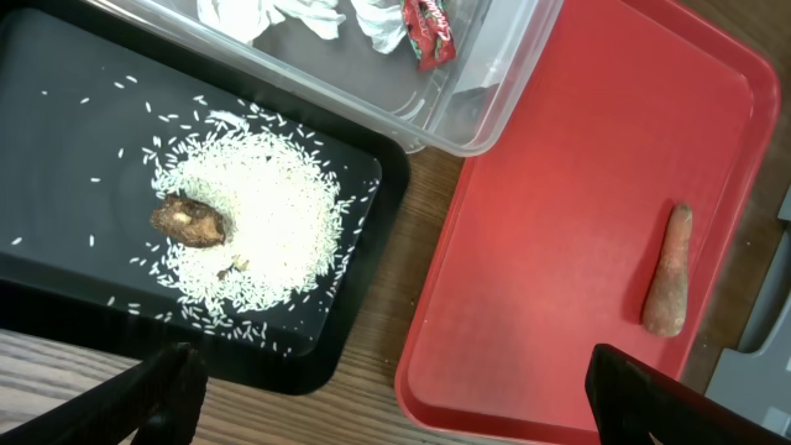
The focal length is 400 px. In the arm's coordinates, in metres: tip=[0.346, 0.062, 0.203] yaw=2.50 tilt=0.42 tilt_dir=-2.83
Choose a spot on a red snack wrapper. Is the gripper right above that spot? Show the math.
Red snack wrapper: at (427, 22)
Going straight down, the gripper lands at: (323, 237)
Gap right in the picture: about 0.068 m
Gap up in the picture: about 0.147 m
Picture right, in the arm's axes = (cos(yaw), sin(yaw)) = (cos(2.50), sin(2.50)) = (-0.801, 0.598)
Picture up, in the arm's axes = (-sin(yaw), cos(yaw)) = (-0.598, -0.801)
Move = gap right * picture right + gap up * picture up = 0.068 * (-0.801, 0.598) + 0.147 * (-0.598, -0.801) = (-0.142, -0.077) m
New position = tip + move = (0.346, 0.062) + (-0.142, -0.077) = (0.204, -0.015) m
Distance to move = sqrt((-0.142)^2 + (-0.077)^2) = 0.162 m
Lined up (within 0.02 m)? 0.162 >= 0.02, so no
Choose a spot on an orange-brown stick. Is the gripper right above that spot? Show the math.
Orange-brown stick: at (663, 310)
Going straight down, the gripper lands at: (323, 237)
Gap right in the picture: about 0.310 m
Gap up in the picture: about -0.077 m
Picture right, in the arm's axes = (cos(yaw), sin(yaw)) = (cos(2.50), sin(2.50)) = (-0.801, 0.598)
Picture up, in the arm's axes = (-sin(yaw), cos(yaw)) = (-0.598, -0.801)
Move = gap right * picture right + gap up * picture up = 0.310 * (-0.801, 0.598) + (-0.077) * (-0.598, -0.801) = (-0.202, 0.247) m
New position = tip + move = (0.346, 0.062) + (-0.202, 0.247) = (0.144, 0.309) m
Distance to move = sqrt((-0.202)^2 + 0.247^2) = 0.319 m
Lined up (within 0.02 m)? 0.319 >= 0.02, so no
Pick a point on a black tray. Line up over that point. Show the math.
Black tray: at (62, 135)
Going straight down, the gripper lands at: (323, 237)
Gap right in the picture: about -0.160 m
Gap up in the picture: about 0.070 m
Picture right, in the arm's axes = (cos(yaw), sin(yaw)) = (cos(2.50), sin(2.50)) = (-0.801, 0.598)
Picture up, in the arm's axes = (-sin(yaw), cos(yaw)) = (-0.598, -0.801)
Move = gap right * picture right + gap up * picture up = -0.160 * (-0.801, 0.598) + 0.070 * (-0.598, -0.801) = (0.086, -0.152) m
New position = tip + move = (0.346, 0.062) + (0.086, -0.152) = (0.432, -0.090) m
Distance to move = sqrt(0.086^2 + (-0.152)^2) = 0.175 m
Lined up before moving (within 0.02 m)? 0.175 >= 0.02, so no
